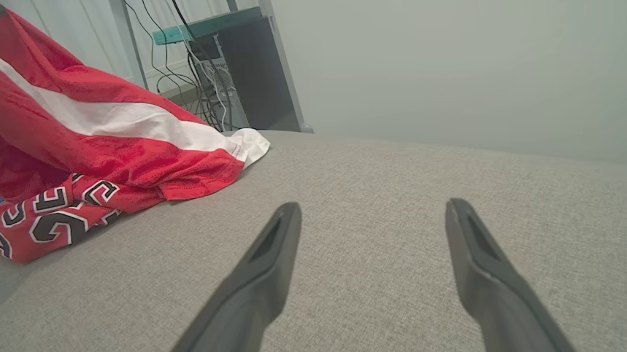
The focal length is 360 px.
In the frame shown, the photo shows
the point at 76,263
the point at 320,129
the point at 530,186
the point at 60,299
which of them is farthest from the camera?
the point at 320,129

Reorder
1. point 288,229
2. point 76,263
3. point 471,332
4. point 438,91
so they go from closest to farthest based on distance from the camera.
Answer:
point 288,229 < point 471,332 < point 76,263 < point 438,91

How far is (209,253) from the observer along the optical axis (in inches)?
11.61

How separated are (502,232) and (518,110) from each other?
421 mm

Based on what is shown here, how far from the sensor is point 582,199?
0.240 m

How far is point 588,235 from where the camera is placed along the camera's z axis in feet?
0.676

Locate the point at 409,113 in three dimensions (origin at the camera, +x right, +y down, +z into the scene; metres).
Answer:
(0.192, -0.126, 0.707)

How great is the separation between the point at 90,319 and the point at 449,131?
60.3 centimetres

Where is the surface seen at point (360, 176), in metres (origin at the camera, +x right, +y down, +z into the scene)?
(0.046, 0.001, 0.349)

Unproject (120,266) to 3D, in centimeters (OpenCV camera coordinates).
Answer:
(-15.5, 7.4, 31.6)

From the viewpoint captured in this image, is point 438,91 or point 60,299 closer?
point 60,299

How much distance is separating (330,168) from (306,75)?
0.521 metres

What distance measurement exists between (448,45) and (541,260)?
0.488 meters

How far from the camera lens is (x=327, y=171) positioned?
0.380m

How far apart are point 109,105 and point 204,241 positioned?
0.621ft

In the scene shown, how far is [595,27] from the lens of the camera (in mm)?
436

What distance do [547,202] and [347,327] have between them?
17.4cm

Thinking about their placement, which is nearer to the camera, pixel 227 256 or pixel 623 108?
pixel 227 256

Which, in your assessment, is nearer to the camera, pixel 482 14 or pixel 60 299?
pixel 60 299

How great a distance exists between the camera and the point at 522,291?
6.7cm

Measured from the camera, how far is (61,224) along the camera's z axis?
1.180 ft

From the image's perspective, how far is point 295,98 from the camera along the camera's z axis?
91.6cm

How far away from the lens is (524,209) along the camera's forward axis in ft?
0.803
